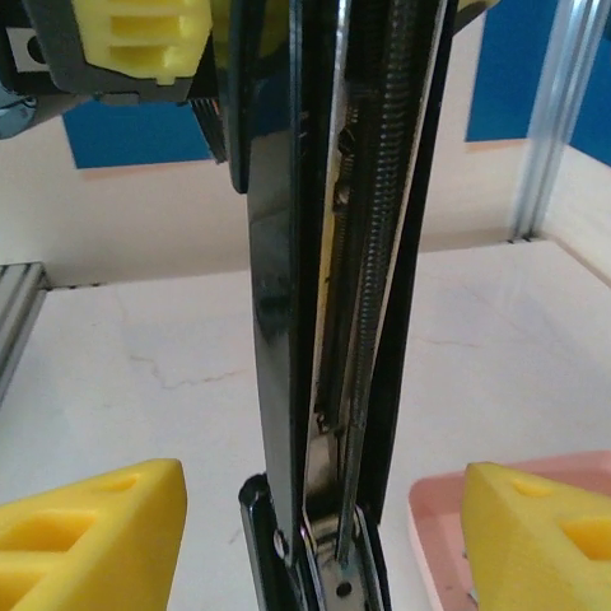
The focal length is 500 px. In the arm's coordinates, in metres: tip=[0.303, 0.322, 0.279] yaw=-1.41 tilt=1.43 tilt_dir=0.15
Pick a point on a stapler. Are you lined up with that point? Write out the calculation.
Stapler: pixel (293, 253)
Spot straight below the gripper: (321, 551)
Error right in the image ≈ -0.005 m
Error up in the image ≈ 0.005 m
Image right, in the arm's axes = (cos(yaw), sin(yaw)) = (cos(-1.41), sin(-1.41)) = (0.160, -0.987)
Image up, in the arm's axes = (-sin(yaw), cos(yaw)) = (0.987, 0.160)
Move = error right * image right + error up * image up = -0.005 * (0.160, -0.987) + 0.005 * (0.987, 0.160) = (0.004, 0.006) m
Goal = tip + move = (0.303, 0.322) + (0.004, 0.006) = (0.307, 0.328) m
Distance to move = sqrt(0.004^2 + 0.006^2) = 0.007 m
Lined up (within 0.02 m)? 0.007 < 0.02, so yes
